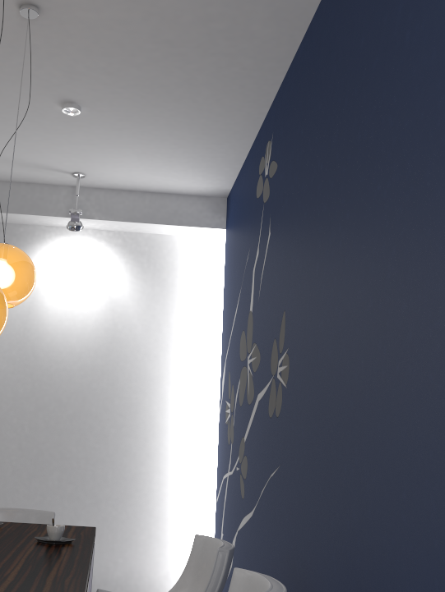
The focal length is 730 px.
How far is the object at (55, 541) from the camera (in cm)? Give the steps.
Edges: (35, 539), (74, 541)
Physical size ≈ 17.0 cm
Apparent size = √((74 − 35)² + (541 − 539)²) = 39 px
Depth = focal length × physical size / apparent size = 730 × 17.0 / 39 = 318.2 cm
